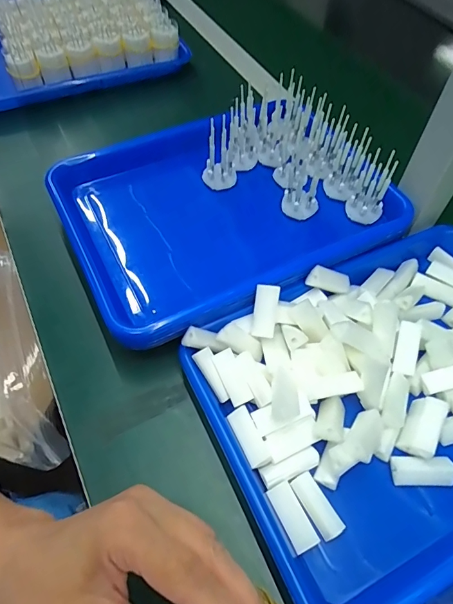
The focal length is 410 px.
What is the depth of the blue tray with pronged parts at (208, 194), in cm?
42.7
